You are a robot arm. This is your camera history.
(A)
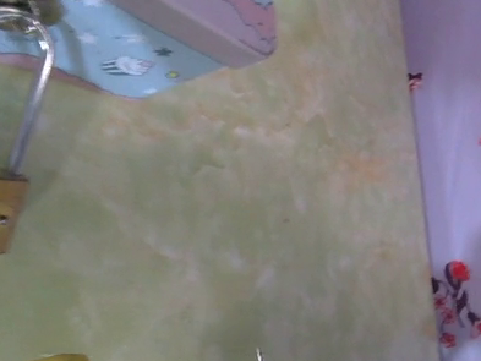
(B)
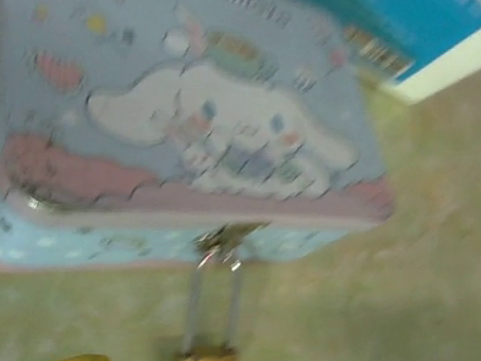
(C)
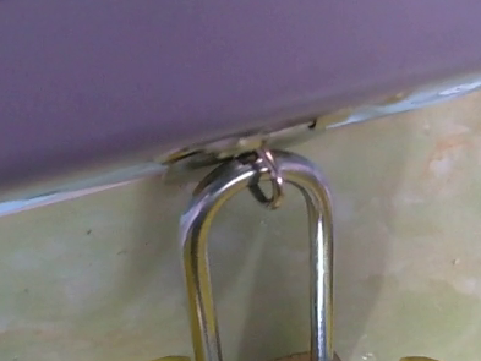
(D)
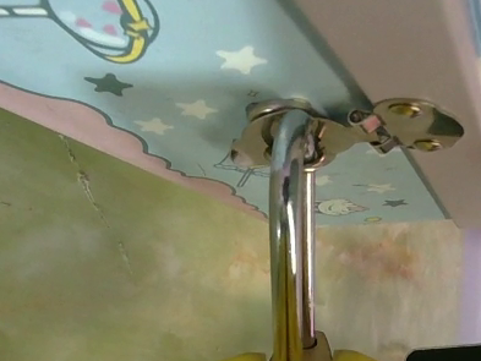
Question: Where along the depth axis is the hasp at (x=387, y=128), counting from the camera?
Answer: Roughly 7.1 cm.

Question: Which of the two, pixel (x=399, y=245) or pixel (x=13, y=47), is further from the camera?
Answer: Pixel (x=399, y=245).

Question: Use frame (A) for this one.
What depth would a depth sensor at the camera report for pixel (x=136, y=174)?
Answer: Roughly 22.4 cm.

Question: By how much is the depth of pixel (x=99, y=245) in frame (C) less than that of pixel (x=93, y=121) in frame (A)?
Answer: 11.2 cm.

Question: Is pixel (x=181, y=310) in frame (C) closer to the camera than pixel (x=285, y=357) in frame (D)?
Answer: No.

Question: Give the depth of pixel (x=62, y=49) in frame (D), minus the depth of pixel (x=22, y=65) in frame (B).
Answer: -9.7 cm.

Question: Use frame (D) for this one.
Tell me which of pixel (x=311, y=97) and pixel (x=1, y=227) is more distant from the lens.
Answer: Pixel (x=1, y=227).

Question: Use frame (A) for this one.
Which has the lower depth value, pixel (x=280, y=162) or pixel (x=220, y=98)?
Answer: Pixel (x=220, y=98).

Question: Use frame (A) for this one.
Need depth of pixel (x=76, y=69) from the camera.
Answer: Roughly 19.1 cm.

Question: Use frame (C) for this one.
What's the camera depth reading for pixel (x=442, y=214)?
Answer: Roughly 12.1 cm.

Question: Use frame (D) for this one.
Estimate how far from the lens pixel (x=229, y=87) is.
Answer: Roughly 6.8 cm.

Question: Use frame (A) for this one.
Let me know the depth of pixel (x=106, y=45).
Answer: Roughly 17.4 cm.

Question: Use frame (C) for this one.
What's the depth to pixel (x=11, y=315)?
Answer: Roughly 9.4 cm.

